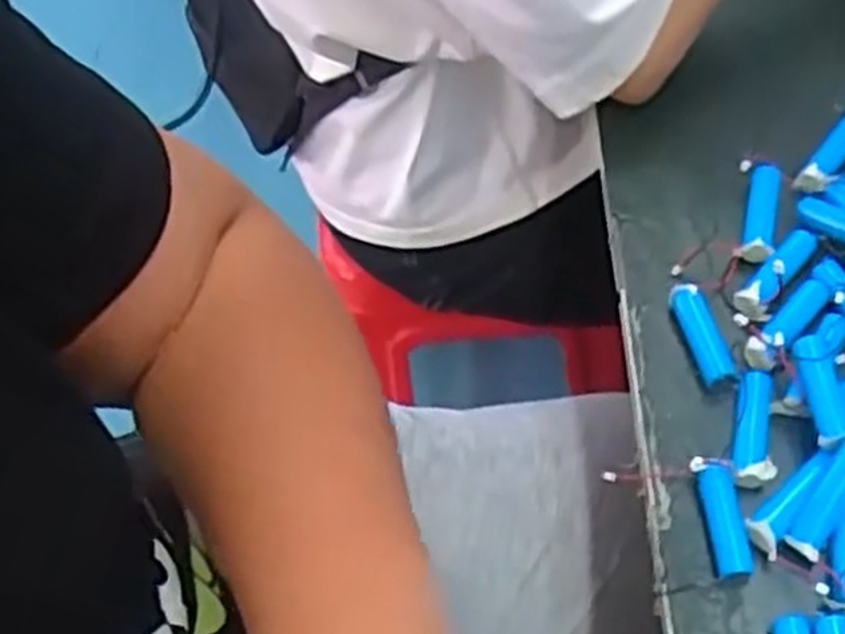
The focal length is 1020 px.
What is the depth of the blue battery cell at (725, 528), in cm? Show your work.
Opposite edges: (711, 463), (737, 577)
Real size ≈ 4.7 cm
Size in the image = √((737 − 711)² + (577 − 463)²) = 117 px
Depth = focal length × real size ÷ size in the image = 1020 × 4.7 ÷ 117 = 41.0 cm
